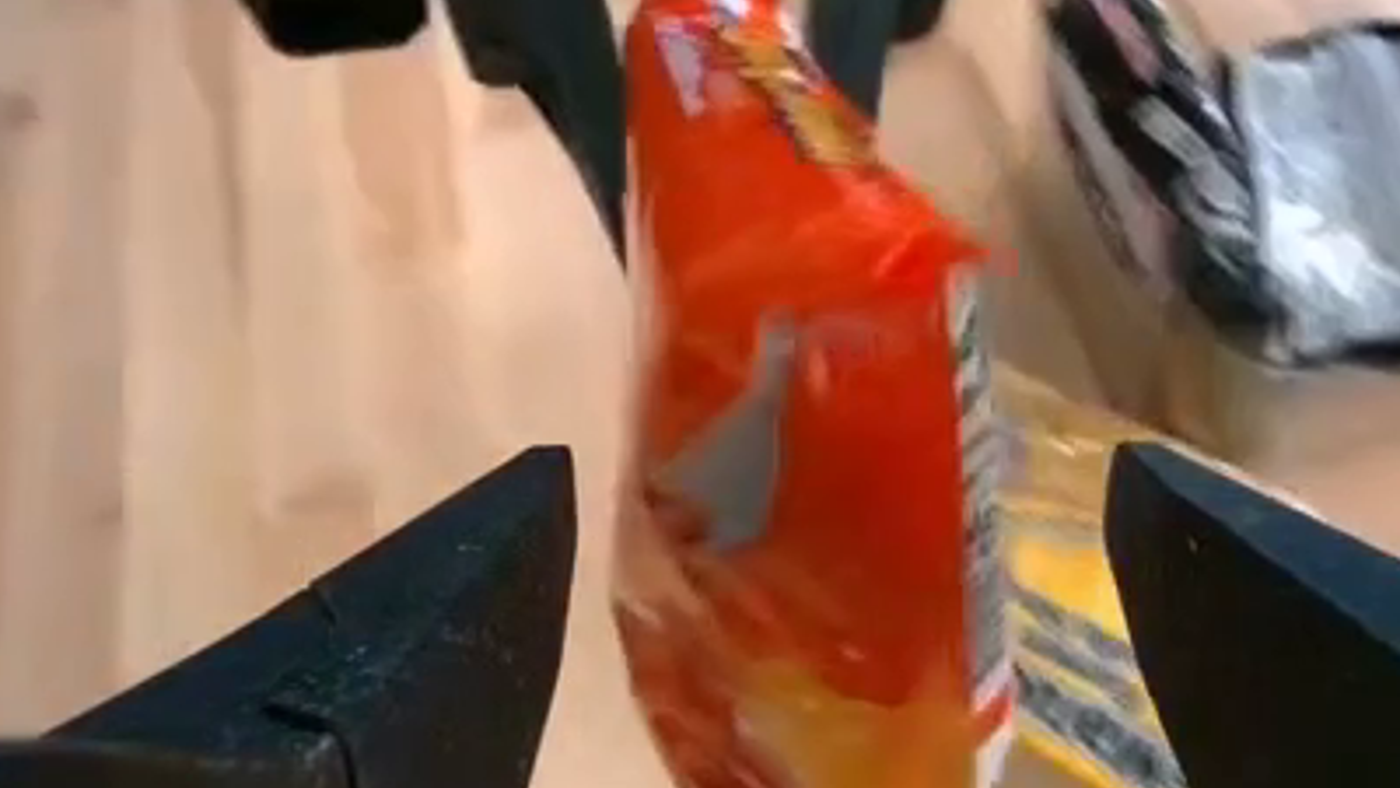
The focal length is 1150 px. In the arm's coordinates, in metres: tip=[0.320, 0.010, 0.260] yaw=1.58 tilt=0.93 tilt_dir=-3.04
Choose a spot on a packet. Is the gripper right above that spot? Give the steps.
Packet: pixel (810, 569)
Going straight down, the gripper lands at: (862, 507)
Offset right in the image ≈ -0.005 m
Offset up in the image ≈ -0.005 m
Image right, in the arm's axes = (cos(yaw), sin(yaw)) = (cos(1.58), sin(1.58)) = (-0.009, 1.000)
Image up, in the arm's axes = (-sin(yaw), cos(yaw)) = (-1.000, -0.009)
Move = offset right × image right + offset up × image up = -0.005 × (-0.009, 1.000) + (-0.005) × (-1.000, -0.009) = (0.005, -0.005) m
Goal = tip + move = (0.320, 0.010) + (0.005, -0.005) = (0.325, 0.005) m
Length of the move = √(0.005² + (-0.005)²) = 0.007 m
Lined up (within 0.02 m)? 0.007 < 0.02, so yes
